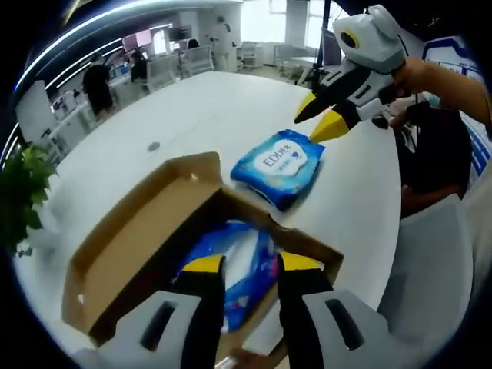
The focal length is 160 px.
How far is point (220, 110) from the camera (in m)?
0.486
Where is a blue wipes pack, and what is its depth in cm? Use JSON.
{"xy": [277, 169], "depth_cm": 26.5}
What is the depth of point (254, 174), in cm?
25.7
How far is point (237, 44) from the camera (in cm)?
315.8
